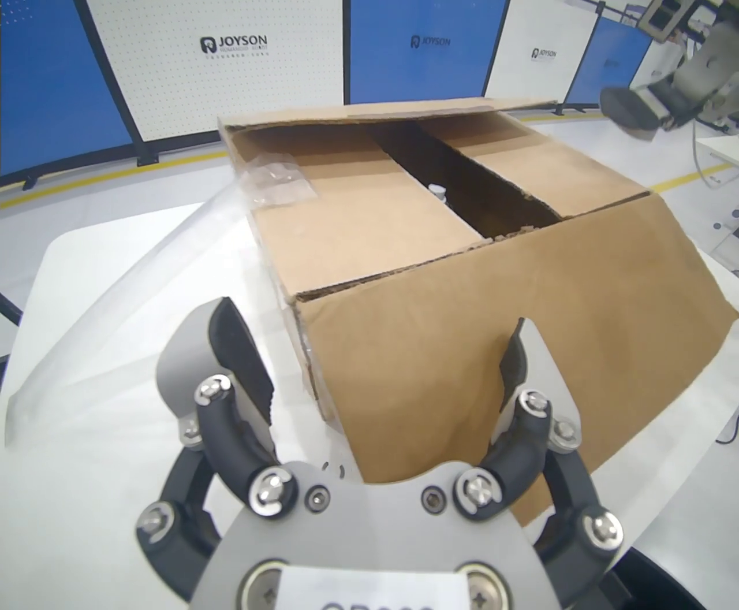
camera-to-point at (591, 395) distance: 5.0 inches
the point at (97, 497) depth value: 7.5 inches
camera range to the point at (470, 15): 81.8 inches
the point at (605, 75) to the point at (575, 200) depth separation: 114.7 inches
